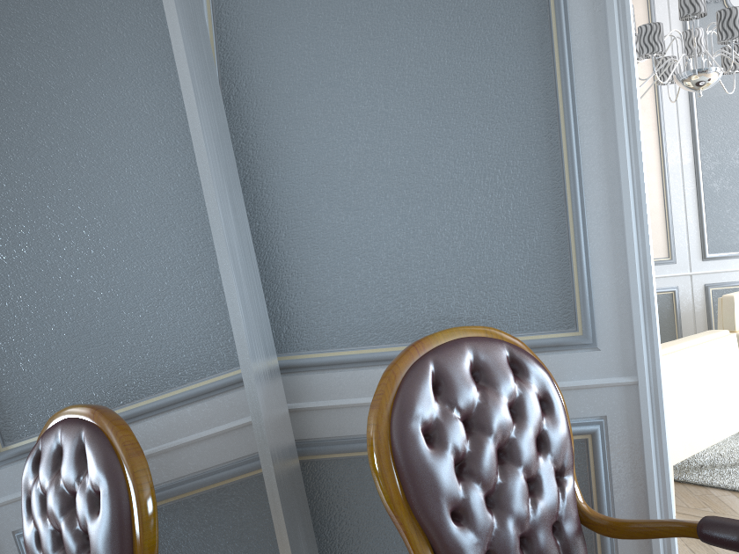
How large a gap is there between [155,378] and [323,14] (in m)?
1.05

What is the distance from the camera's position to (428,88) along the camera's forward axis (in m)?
1.72

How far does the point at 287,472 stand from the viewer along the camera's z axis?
5.07 feet

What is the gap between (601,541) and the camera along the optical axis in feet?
5.66

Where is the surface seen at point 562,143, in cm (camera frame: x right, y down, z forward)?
(42, -29, 170)

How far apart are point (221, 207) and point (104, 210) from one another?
54cm

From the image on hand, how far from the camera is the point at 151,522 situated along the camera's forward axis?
2.87 feet

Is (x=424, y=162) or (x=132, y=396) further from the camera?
(x=424, y=162)

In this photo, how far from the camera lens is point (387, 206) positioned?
1732 mm

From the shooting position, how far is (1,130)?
715mm

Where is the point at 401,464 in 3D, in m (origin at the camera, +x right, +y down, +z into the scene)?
(0.06, 0.33, 1.36)

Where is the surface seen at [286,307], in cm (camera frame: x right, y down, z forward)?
(-19, 7, 175)

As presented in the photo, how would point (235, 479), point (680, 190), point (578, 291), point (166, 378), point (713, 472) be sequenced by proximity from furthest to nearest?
1. point (680, 190)
2. point (713, 472)
3. point (578, 291)
4. point (235, 479)
5. point (166, 378)

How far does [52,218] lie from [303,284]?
986mm

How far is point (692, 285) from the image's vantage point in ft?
17.3

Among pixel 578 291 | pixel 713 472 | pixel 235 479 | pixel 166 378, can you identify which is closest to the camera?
pixel 166 378

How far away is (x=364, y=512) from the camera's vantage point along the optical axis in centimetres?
176

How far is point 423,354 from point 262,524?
1.37ft

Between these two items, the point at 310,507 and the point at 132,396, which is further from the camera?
the point at 310,507

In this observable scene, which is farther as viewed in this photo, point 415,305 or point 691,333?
point 691,333

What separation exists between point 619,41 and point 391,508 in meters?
1.11

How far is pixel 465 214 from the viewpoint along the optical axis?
5.65 ft

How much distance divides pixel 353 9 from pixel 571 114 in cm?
53
